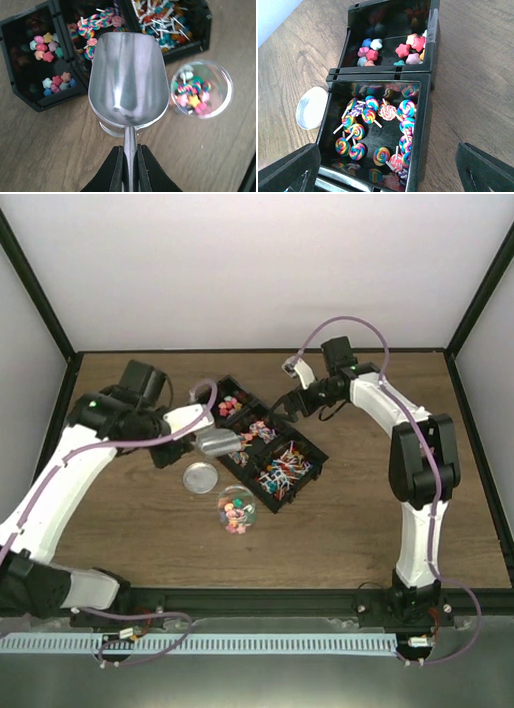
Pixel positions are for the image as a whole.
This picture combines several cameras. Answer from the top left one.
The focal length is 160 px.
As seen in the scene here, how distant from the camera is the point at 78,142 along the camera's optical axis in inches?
13.37

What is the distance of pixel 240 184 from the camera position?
0.972ft

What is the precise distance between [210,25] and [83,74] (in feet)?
0.762

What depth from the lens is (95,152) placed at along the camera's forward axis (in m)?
0.334

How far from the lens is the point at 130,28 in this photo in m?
0.261

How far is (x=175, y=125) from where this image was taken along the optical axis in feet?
1.042

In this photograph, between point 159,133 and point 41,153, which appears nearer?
point 159,133

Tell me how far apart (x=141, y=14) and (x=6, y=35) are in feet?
0.882

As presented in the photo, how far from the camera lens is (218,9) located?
1.056ft

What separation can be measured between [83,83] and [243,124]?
319 mm

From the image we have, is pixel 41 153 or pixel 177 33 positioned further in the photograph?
pixel 41 153

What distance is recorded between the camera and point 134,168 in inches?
2.99

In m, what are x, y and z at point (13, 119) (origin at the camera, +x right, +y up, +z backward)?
(-0.272, -0.051, -0.363)

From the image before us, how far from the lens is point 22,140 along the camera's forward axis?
35.6 cm

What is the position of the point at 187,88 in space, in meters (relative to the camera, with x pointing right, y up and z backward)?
(0.110, 0.017, -0.298)

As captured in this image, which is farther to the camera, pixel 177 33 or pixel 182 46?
pixel 177 33

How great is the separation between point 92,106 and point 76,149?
0.907 feet
